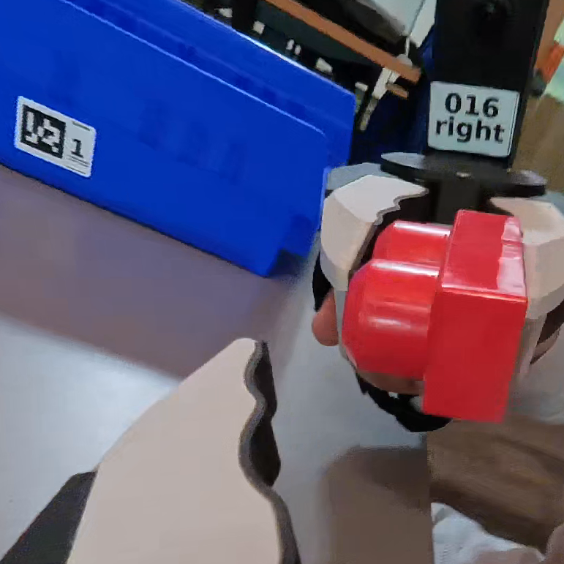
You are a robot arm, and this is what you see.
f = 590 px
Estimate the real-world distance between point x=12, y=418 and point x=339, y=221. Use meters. around 0.140 meters
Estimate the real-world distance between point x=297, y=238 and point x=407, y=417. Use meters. around 0.148 meters
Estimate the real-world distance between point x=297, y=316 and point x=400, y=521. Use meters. around 0.164 meters
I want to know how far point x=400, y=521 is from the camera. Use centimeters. around 24.1 centimeters
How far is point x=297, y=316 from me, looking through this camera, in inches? around 14.9 inches
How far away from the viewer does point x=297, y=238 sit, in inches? around 15.4 inches
